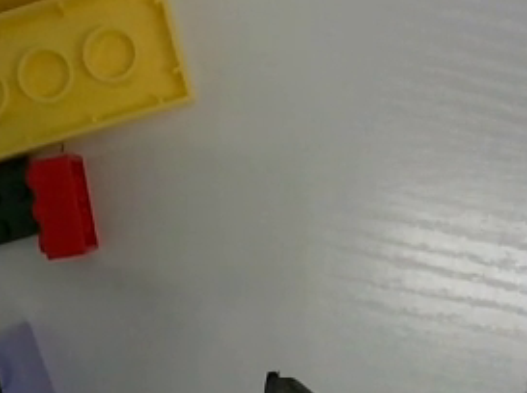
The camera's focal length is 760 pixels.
(1) As the frame is displayed, does the red lego at (55, 180) sit down or up from the pale purple lego at (8, 353)? Return JSON.
Solution: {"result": "up"}
(2) Give the horizontal direction the pale purple lego at (8, 353) has to move in to be centred in the image. Return JSON.
Solution: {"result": "right"}
(3) Hey, quick question: would the red lego at (55, 180) be too wide for the gripper if the fingers open to 1 inch? Return JSON.
Solution: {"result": false}
(4) In this wrist photo, which way must the red lego at (55, 180) be shifted sideways to sit at the horizontal centre? Return JSON.
Solution: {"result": "right"}
